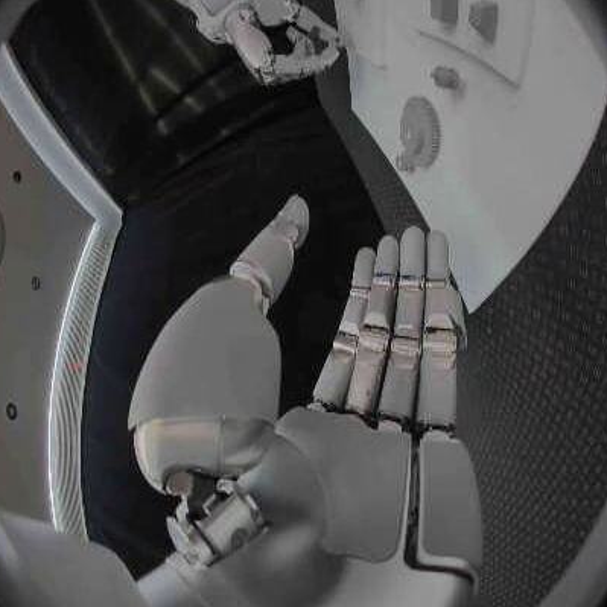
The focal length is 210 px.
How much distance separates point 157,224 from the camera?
44.93 inches

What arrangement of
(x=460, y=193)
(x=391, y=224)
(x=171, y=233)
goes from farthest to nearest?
1. (x=171, y=233)
2. (x=391, y=224)
3. (x=460, y=193)

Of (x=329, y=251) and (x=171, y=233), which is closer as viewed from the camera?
(x=329, y=251)

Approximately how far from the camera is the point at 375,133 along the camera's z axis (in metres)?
0.297

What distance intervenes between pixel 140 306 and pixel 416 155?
1314 millimetres

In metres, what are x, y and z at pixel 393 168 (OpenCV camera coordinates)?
(0.144, -0.171, 0.279)

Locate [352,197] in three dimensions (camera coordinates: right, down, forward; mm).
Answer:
(228, -395, 883)

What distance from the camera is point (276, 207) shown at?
0.939 meters

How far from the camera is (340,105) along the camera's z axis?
17.12 inches

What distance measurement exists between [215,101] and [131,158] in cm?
75.9

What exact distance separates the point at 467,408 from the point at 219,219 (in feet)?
3.736

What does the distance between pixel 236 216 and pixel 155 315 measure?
0.600 meters

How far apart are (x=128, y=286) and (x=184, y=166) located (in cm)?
82.6

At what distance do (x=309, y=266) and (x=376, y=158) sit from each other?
1.680 ft

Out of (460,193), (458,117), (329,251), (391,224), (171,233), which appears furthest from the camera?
(171,233)

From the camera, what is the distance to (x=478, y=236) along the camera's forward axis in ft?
0.461

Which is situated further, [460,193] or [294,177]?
[294,177]

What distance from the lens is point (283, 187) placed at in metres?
0.977

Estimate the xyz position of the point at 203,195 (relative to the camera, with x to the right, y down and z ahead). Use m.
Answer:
(-0.624, -0.533, 1.106)

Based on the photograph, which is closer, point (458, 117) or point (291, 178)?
point (458, 117)

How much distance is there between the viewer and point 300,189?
94.7cm

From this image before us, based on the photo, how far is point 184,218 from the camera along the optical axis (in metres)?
1.082

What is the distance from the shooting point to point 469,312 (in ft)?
0.600
